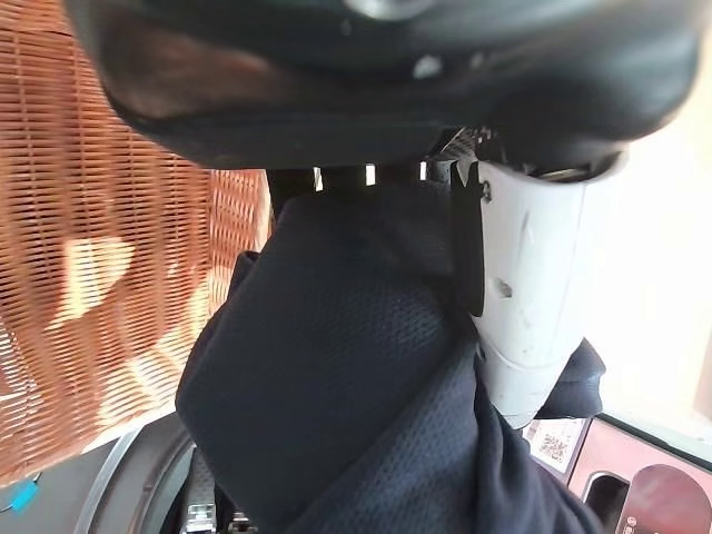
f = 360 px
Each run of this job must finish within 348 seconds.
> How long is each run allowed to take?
348 seconds
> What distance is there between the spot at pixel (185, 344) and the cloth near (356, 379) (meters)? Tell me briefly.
My estimate is 0.376m.
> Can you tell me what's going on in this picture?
A black and white gripper is over a bunched-up dark cloth, with a brown woven wicker surface on the left and a pink item with a printed code at the lower right.
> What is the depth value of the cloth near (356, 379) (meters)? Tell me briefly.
Approximately 0.059m.
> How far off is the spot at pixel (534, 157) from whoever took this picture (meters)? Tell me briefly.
It's 0.045m away.
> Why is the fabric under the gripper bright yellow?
The fabric isn't yellow; it's a very dark navy or black.
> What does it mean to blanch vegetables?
Boil them briefly, then chill in ice water
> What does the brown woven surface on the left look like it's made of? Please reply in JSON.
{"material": "wicker"}
